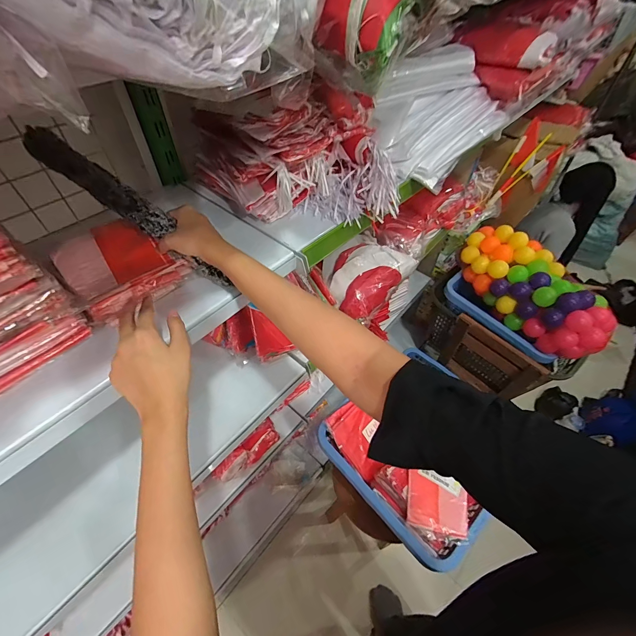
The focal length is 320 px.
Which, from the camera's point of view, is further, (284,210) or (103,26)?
(284,210)

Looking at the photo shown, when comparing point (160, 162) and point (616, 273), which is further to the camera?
point (616, 273)

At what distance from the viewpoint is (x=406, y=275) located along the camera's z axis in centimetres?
89.2

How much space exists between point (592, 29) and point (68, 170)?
1827mm

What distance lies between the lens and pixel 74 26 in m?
0.133

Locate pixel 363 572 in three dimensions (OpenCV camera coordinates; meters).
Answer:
(0.169, 0.937, 1.172)

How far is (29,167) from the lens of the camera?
501 mm

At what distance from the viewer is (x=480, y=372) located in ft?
4.173

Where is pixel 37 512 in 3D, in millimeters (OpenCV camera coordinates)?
(-536, 372, 608)

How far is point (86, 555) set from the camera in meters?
0.615

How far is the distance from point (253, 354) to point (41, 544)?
52.6 centimetres

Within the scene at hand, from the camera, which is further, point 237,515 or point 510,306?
point 237,515

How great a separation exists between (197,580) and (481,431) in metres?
0.283

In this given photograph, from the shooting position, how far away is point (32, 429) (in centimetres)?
34.3

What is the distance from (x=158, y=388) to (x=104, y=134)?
0.486 metres

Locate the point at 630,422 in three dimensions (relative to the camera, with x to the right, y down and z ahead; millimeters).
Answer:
(1180, 396, 1204)

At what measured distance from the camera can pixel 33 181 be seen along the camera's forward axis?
51.2 cm

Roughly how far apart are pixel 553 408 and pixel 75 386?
5.698 ft

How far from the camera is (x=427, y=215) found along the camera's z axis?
3.285 ft

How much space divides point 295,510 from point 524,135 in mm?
1733

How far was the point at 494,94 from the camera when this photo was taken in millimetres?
926

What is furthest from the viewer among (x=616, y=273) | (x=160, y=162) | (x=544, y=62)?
(x=616, y=273)

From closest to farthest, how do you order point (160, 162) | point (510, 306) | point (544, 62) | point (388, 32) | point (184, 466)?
point (388, 32), point (184, 466), point (160, 162), point (544, 62), point (510, 306)
